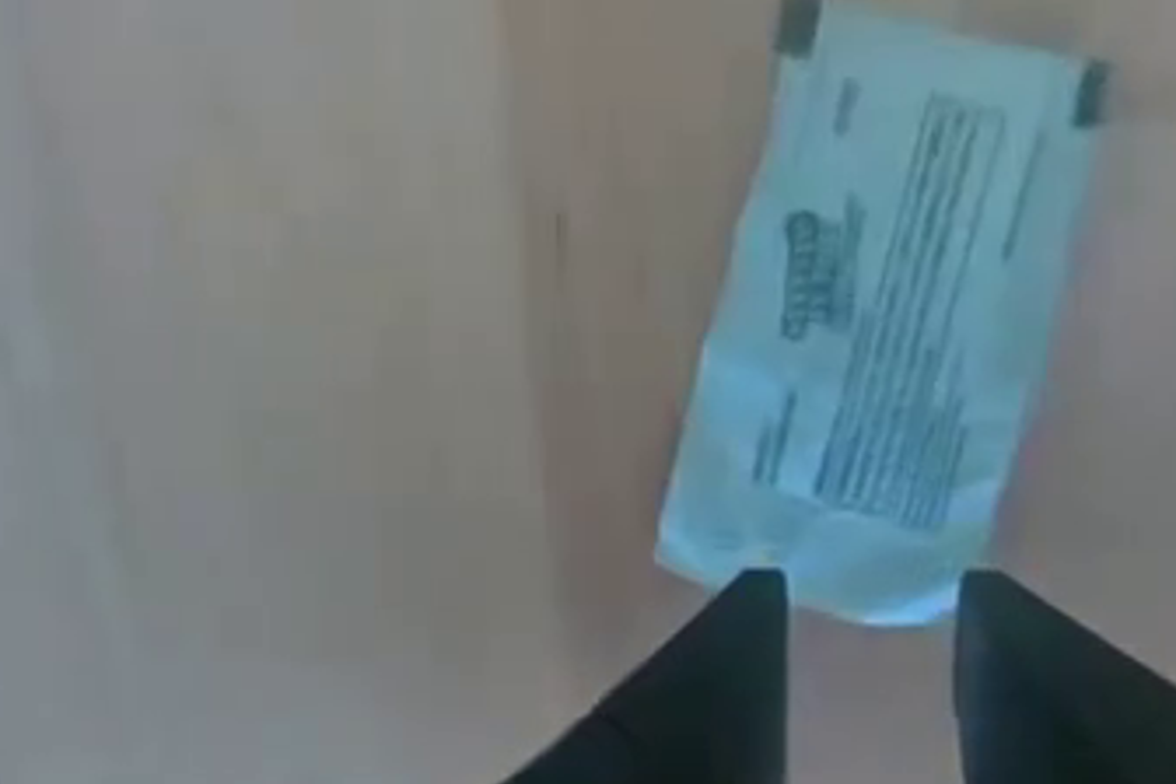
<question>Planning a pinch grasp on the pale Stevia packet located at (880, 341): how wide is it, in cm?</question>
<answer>Around 3.4 centimetres</answer>
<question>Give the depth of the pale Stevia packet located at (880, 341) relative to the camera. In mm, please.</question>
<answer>Around 117 millimetres</answer>
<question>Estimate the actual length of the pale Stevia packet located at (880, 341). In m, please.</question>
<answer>Around 0.060 metres</answer>
